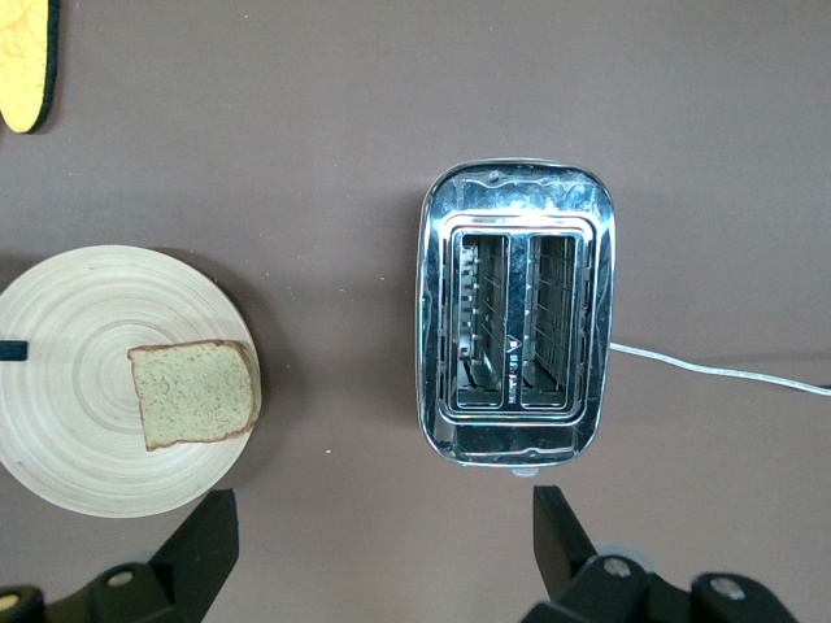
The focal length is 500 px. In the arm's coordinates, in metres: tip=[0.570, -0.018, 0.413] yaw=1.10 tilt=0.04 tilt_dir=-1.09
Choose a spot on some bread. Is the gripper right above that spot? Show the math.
Bread: pixel (198, 388)
Where the gripper would land: (413, 312)
Gap right in the picture ≈ -0.235 m
Gap up in the picture ≈ -0.074 m
Picture right, in the arm's axes = (cos(yaw), sin(yaw)) = (cos(1.10), sin(1.10)) = (0.454, 0.891)
Picture up, in the arm's axes = (-sin(yaw), cos(yaw)) = (-0.891, 0.454)
Move = gap right * picture right + gap up * picture up = -0.235 * (0.454, 0.891) + (-0.074) * (-0.891, 0.454) = (-0.041, -0.243) m
New position = tip + move = (0.570, -0.018) + (-0.041, -0.243) = (0.529, -0.261) m
Length of the move = sqrt((-0.041)^2 + (-0.243)^2) = 0.246 m
Lined up (within 0.02 m)? 0.246 >= 0.02, so no
